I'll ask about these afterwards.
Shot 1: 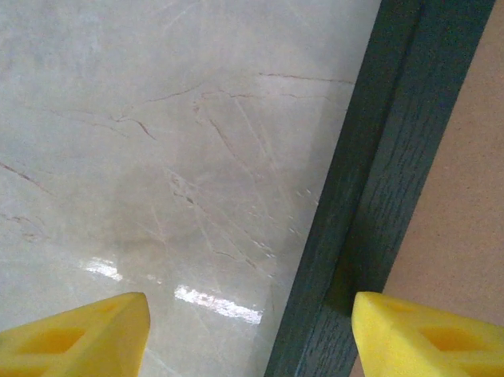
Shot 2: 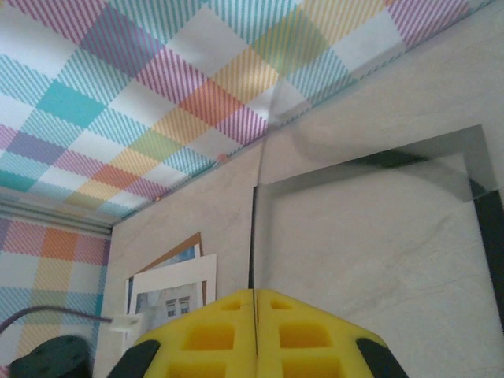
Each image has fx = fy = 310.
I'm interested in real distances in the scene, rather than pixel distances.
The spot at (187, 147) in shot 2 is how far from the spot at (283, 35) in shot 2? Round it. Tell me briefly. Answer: approx 32 cm
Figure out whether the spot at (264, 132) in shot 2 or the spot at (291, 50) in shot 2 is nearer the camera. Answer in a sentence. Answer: It looks like the spot at (291, 50) in shot 2 is nearer.
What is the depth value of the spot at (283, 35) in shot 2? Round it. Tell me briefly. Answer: Approximately 45 cm.
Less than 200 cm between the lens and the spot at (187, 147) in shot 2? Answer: Yes
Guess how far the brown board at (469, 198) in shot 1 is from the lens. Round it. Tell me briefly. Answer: 12 cm.
